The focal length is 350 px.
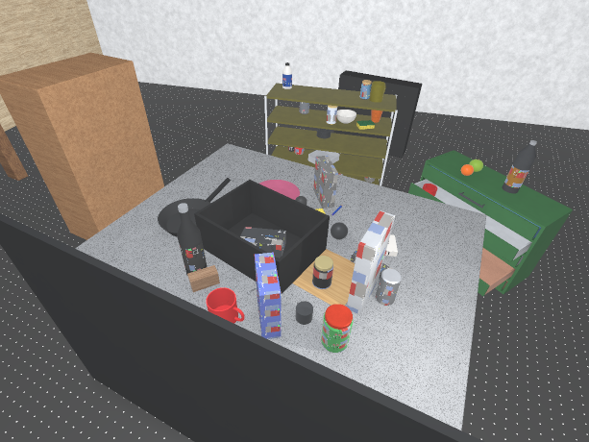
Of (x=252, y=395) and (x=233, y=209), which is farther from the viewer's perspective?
(x=233, y=209)

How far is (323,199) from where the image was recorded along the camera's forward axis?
1.585 m

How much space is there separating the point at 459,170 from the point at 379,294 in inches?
55.76

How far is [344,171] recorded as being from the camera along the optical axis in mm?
2572

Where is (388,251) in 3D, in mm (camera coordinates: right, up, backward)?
(371, -119, -1371)

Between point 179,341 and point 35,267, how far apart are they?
0.579m

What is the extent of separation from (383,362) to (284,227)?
667mm

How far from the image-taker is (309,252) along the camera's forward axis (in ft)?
4.211

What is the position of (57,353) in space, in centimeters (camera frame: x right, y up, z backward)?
(-120.4, -67.1, -179.6)

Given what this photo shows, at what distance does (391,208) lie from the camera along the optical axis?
5.341 feet

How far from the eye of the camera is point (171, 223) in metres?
1.505

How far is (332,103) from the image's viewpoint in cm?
226.8

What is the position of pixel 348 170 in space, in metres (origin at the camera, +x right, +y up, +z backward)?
(0.400, 0.373, -2.584)

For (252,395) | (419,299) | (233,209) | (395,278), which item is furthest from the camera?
(233,209)

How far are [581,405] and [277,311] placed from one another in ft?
5.452

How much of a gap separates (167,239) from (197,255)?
0.946ft

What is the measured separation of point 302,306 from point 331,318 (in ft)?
0.507

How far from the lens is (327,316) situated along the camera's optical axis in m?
1.000

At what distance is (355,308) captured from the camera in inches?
45.63

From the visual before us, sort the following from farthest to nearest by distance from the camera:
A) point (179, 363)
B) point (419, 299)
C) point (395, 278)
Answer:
1. point (419, 299)
2. point (395, 278)
3. point (179, 363)

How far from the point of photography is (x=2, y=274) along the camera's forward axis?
2.190 metres
